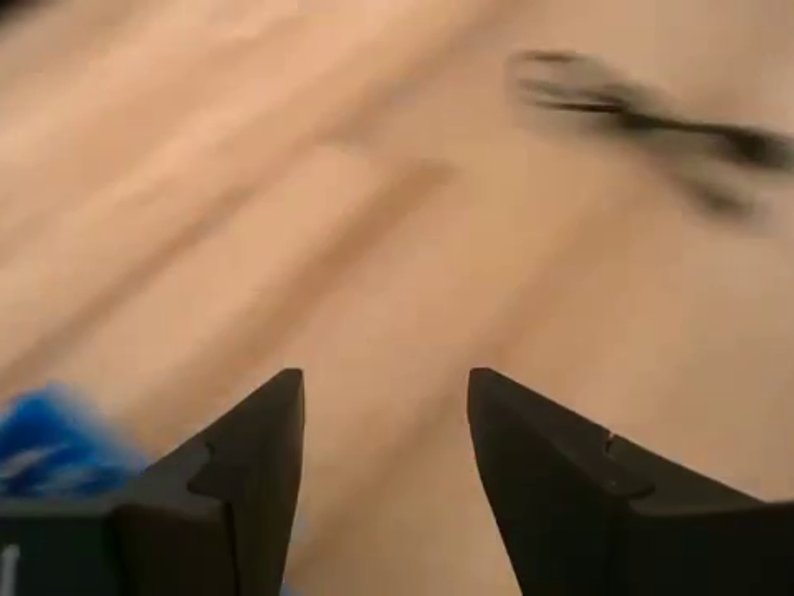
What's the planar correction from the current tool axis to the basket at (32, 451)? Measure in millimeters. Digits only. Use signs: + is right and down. -114, 52
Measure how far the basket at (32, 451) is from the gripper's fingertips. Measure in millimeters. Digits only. 136
